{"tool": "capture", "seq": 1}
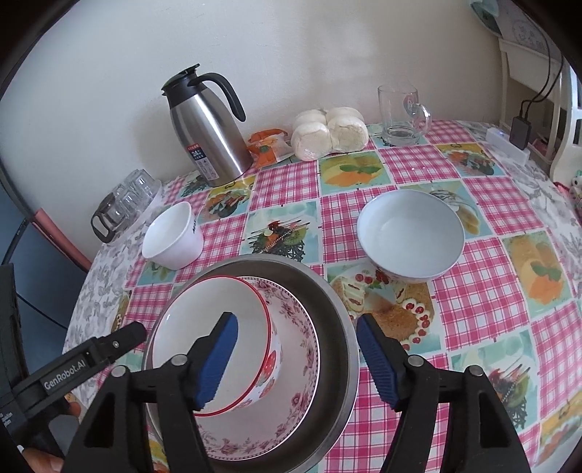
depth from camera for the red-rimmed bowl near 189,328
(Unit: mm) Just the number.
188
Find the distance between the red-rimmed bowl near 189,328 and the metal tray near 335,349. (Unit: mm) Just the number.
134
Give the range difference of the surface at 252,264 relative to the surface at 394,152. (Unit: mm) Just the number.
-125
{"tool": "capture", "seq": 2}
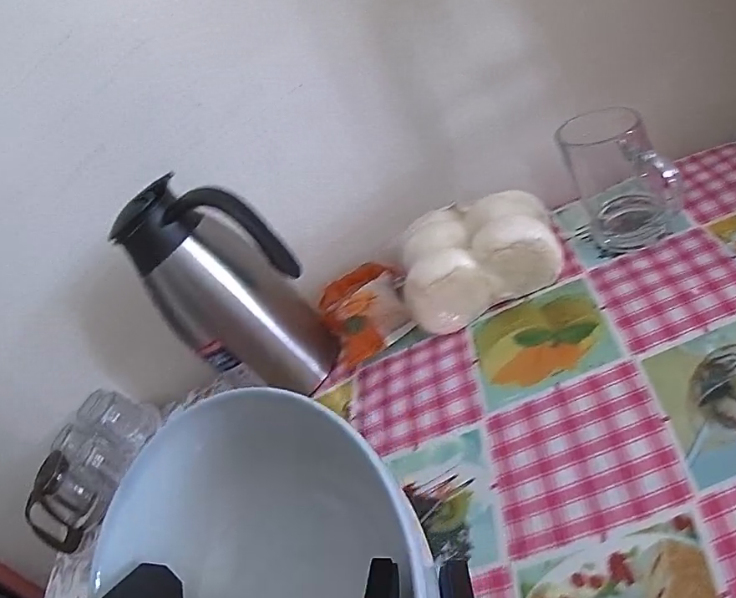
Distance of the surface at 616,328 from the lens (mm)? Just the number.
367
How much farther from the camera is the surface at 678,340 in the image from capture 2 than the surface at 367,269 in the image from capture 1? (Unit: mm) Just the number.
77
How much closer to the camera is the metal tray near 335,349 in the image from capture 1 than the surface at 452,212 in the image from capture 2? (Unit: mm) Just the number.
362
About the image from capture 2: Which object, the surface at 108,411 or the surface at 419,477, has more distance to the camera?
surface at 108,411
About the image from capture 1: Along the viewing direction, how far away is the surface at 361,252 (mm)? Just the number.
264
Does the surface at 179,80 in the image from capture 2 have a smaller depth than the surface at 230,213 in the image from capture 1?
No.
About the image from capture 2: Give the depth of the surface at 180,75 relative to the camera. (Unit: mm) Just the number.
522
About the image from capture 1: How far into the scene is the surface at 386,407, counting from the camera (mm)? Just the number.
158
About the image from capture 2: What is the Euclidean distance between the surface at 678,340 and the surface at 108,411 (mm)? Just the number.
703
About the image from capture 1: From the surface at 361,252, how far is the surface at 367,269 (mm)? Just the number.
25
